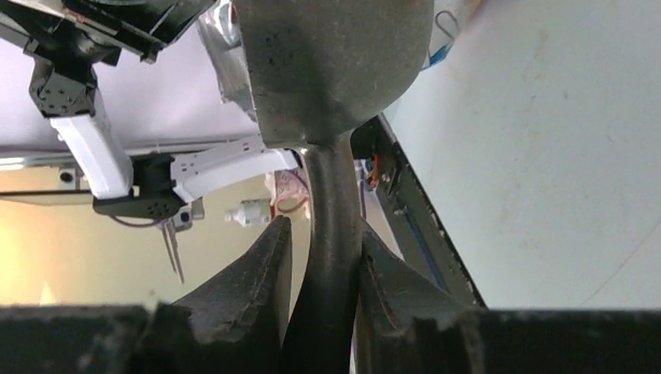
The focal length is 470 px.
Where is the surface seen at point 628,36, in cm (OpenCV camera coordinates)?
(20.8, -10.6, 32.0)

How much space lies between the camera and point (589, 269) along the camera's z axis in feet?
1.230

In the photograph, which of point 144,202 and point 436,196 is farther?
point 144,202

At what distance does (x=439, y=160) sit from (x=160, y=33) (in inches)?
13.94

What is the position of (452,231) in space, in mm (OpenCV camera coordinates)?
(149, 54, 573)

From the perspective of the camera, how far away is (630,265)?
0.339 meters

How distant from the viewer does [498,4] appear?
1.465 feet

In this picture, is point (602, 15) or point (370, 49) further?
point (602, 15)

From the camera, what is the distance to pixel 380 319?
0.075m

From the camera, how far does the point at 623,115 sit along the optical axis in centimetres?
33.1

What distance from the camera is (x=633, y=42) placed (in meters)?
0.317

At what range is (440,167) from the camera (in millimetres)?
585

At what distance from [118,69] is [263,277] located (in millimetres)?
937

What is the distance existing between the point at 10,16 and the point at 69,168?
616mm

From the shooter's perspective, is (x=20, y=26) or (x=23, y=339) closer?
(x=23, y=339)

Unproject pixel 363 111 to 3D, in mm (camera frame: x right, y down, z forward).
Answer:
(7, -16, 99)

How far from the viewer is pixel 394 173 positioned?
0.710 metres

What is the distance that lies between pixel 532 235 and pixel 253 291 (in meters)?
0.404

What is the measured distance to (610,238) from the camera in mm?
352

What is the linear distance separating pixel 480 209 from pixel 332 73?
45.6 cm

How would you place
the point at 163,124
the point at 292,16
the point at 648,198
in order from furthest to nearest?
the point at 163,124, the point at 648,198, the point at 292,16

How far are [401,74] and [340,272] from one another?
0.147ft

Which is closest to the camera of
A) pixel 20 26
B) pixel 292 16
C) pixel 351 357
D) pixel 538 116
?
pixel 292 16
